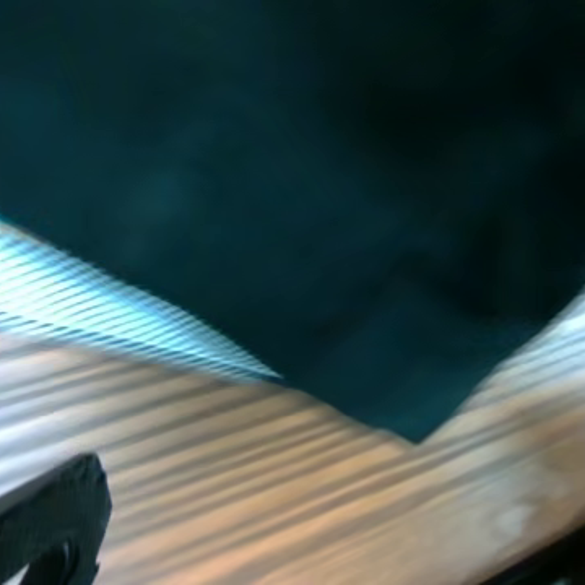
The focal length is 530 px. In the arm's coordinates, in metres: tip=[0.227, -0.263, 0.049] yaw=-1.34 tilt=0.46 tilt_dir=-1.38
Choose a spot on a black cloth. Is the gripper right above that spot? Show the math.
Black cloth: at (332, 194)
Spot straight below the gripper: (263, 321)
Offset right in the image ~ 0.021 m
Offset up in the image ~ 0.034 m
Image right, in the arm's axes = (cos(yaw), sin(yaw)) = (cos(-1.34), sin(-1.34)) = (0.229, -0.973)
Image up, in the arm's axes = (-sin(yaw), cos(yaw)) = (0.973, 0.229)
Move = offset right * image right + offset up * image up = 0.021 * (0.229, -0.973) + 0.034 * (0.973, 0.229) = (0.038, -0.013) m
Goal = tip + move = (0.227, -0.263) + (0.038, -0.013) = (0.265, -0.276) m
Distance to move = sqrt(0.038**2 + (-0.013)**2) = 0.040 m
Lined up (within 0.02 m)? 0.040 >= 0.02, so no
